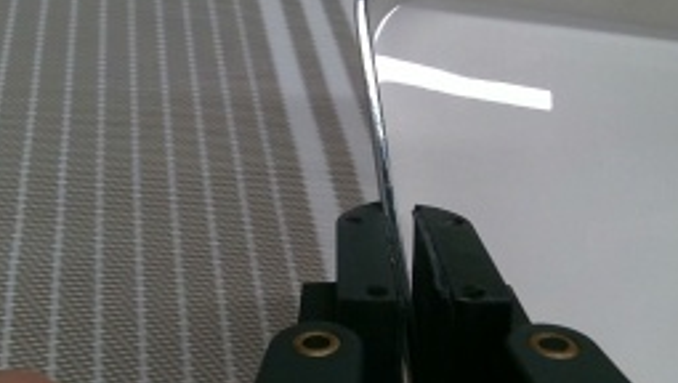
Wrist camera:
Q: camera to the spot at (240, 347) distance pls
Tell me briefly.
A: It's about 7.1 inches away.
Q: How much distance separates the camera from the spot at (511, 211)? Tell me briefly.
A: Roughly 5.4 inches from the viewpoint.
Q: When you look at this photo, can you tell me which of the two, the spot at (97, 73) or the spot at (479, 25), is positioned farther away from the camera that took it? Tell me briefly.
A: It would be the spot at (97, 73).
